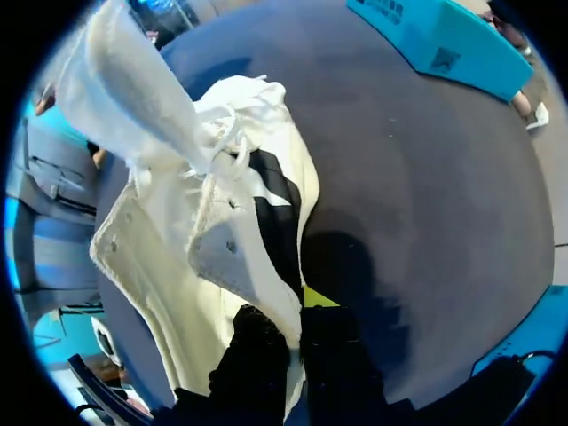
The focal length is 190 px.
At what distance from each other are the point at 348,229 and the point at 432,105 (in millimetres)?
198

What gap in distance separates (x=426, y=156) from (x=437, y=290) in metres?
0.132

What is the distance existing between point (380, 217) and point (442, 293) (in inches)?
3.96

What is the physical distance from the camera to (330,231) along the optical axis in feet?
0.506

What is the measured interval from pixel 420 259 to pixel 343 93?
190mm

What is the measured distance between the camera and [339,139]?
6.50 inches

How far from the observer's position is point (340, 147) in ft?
0.537

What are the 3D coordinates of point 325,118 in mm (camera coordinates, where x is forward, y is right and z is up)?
(171, 29, 102)

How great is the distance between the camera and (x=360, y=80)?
174 millimetres

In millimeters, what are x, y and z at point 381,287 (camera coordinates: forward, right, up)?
(140, 72, -59)

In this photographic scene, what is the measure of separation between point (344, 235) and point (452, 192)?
0.125 meters

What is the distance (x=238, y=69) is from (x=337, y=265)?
300 millimetres

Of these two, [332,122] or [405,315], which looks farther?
[332,122]

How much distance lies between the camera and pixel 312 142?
16.8 centimetres

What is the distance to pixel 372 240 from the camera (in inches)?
5.80

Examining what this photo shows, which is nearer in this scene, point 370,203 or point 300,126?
point 370,203

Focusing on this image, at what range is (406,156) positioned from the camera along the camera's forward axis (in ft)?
0.500

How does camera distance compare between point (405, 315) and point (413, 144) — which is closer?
point (405, 315)

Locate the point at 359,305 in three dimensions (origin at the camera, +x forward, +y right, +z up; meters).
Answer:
(0.141, 0.054, -0.074)

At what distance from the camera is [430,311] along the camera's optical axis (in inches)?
4.98

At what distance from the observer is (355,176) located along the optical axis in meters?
0.158
